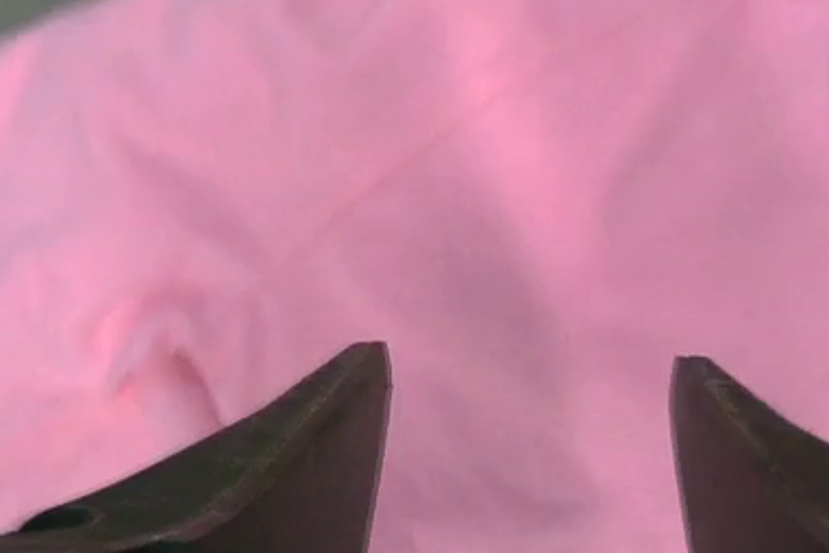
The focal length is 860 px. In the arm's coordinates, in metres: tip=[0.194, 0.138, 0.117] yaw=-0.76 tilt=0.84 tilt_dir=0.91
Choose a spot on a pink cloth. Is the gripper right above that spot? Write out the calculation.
Pink cloth: at (512, 136)
Going straight down, the gripper lands at: (570, 324)
Error right in the image ≈ -0.018 m
Error up in the image ≈ 0.056 m
Image right, in the arm's axes = (cos(yaw), sin(yaw)) = (cos(-0.76), sin(-0.76)) = (0.725, -0.689)
Image up, in the arm's axes = (-sin(yaw), cos(yaw)) = (0.689, 0.725)
Move = error right * image right + error up * image up = -0.018 * (0.725, -0.689) + 0.056 * (0.689, 0.725) = (0.026, 0.053) m
Goal = tip + move = (0.194, 0.138) + (0.026, 0.053) = (0.220, 0.191) m
Distance to move = sqrt(0.026^2 + 0.053^2) = 0.059 m
Lined up (within 0.02 m)? 0.059 >= 0.02, so no
